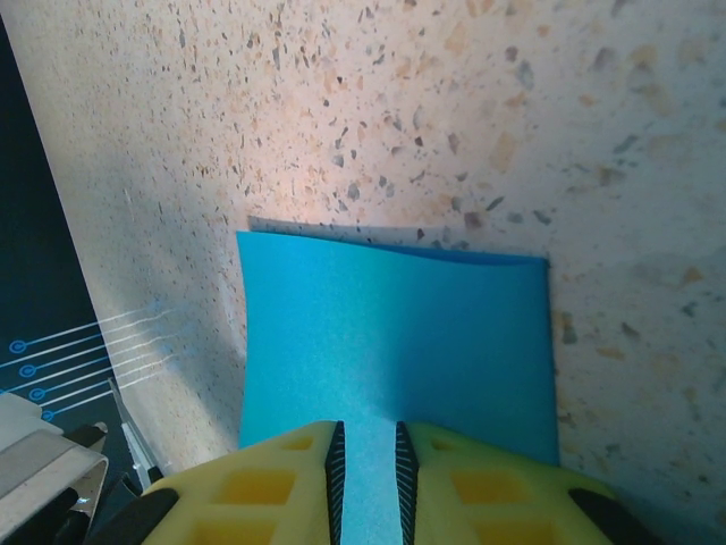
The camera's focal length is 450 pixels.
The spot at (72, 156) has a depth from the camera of 0.349 meters.
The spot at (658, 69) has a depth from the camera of 0.045 meters.
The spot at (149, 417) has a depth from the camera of 0.427 meters.
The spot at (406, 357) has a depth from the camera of 0.088 meters.
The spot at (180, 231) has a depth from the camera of 0.184 meters.
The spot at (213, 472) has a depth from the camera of 0.067 meters.
